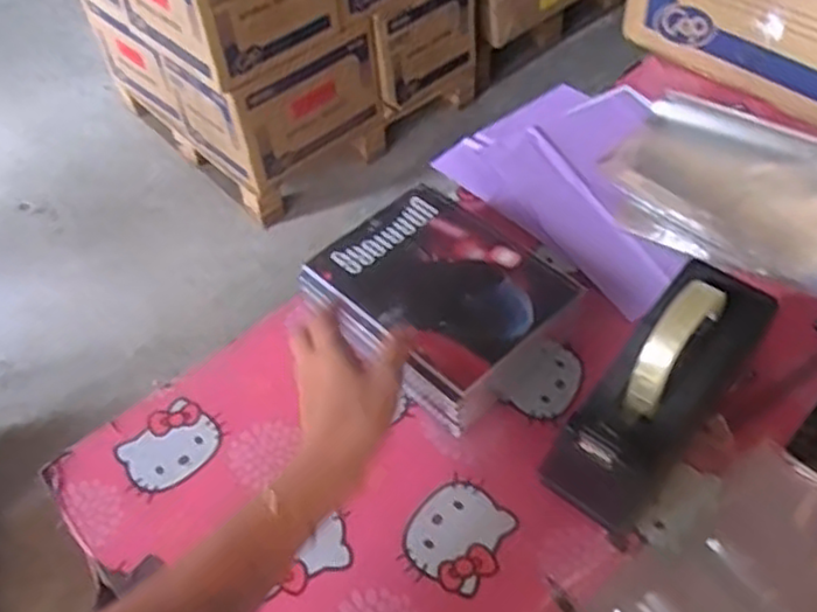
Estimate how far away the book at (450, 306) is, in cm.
71.8
